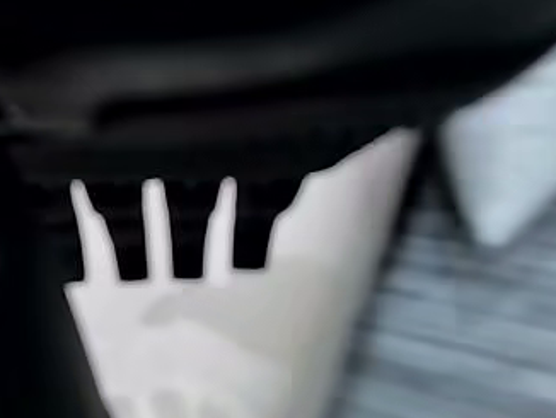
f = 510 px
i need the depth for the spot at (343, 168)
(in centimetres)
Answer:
35.4 centimetres
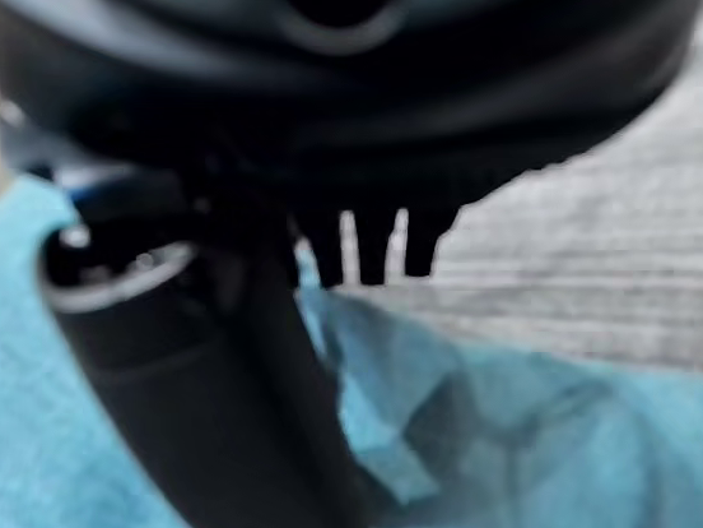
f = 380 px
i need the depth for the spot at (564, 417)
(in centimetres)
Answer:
18.8 centimetres
